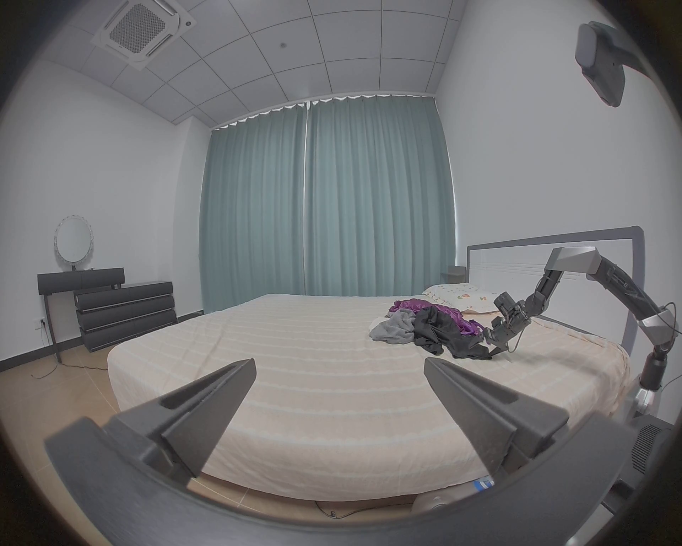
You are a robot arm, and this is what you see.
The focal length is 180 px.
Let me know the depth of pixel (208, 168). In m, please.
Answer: Approximately 2.145 meters.
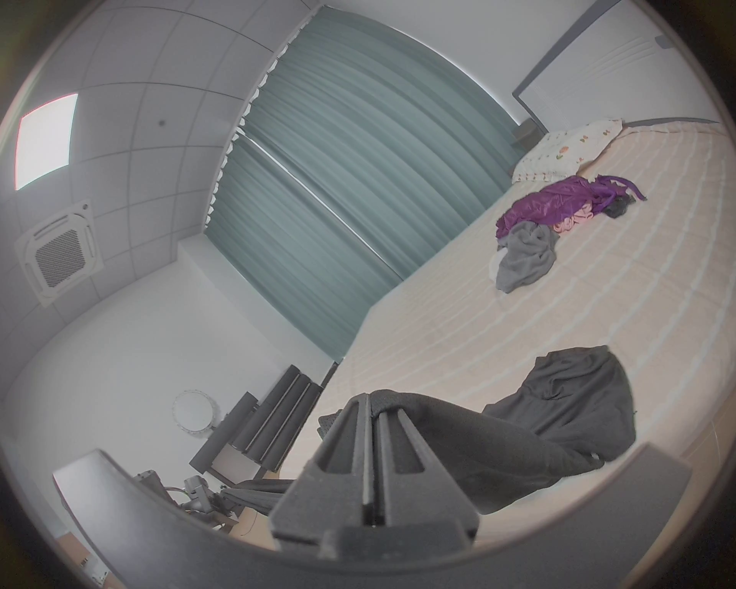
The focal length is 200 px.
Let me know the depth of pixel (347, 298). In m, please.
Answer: Approximately 2.224 meters.
